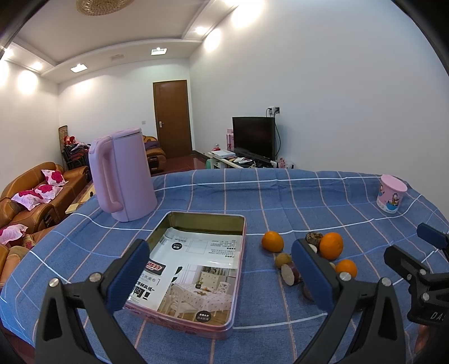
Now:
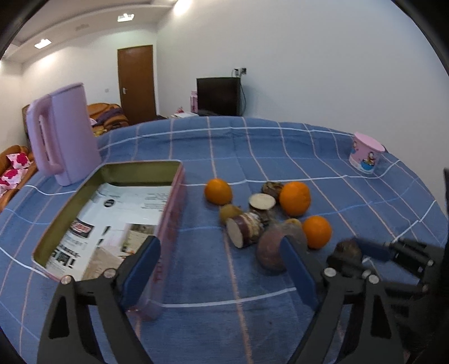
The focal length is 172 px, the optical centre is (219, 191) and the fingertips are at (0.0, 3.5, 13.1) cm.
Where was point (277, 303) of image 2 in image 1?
[316, 323]
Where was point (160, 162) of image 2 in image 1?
[226, 216]
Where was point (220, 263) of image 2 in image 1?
[276, 296]
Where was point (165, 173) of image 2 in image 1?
[228, 225]
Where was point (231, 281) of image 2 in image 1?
[284, 309]
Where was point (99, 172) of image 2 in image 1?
[167, 218]
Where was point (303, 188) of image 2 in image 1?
[337, 238]
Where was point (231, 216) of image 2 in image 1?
[285, 262]
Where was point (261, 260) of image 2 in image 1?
[306, 294]
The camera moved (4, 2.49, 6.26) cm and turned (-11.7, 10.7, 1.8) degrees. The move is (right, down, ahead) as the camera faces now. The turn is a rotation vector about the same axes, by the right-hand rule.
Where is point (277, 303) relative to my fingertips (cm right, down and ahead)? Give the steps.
Match in image 1: (316, 323)
Lens distortion: too large to triangulate
Depth ≈ 12.2 cm
Right of the camera ≈ 5.1 cm
Down from the camera ≈ 10.0 cm
Offset = (right, down, depth) − fingertips = (5.1, 10.0, 12.2) − (0.0, 3.5, 13.1) = (5.1, 6.5, -0.9) cm
Is that point where the fingertips would close? no
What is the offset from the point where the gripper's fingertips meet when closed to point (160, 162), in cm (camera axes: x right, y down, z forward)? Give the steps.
Match in image 1: (226, 216)
Lens distortion: too large to triangulate
Depth ≈ 23.6 cm
Right of the camera ≈ -8.5 cm
Down from the camera ≈ -4.2 cm
Offset = (right, down, depth) − fingertips = (-8.5, -4.2, 23.6) − (0.0, 3.5, 13.1) = (-8.5, -7.7, 10.5) cm
Is that point where the fingertips would close? no
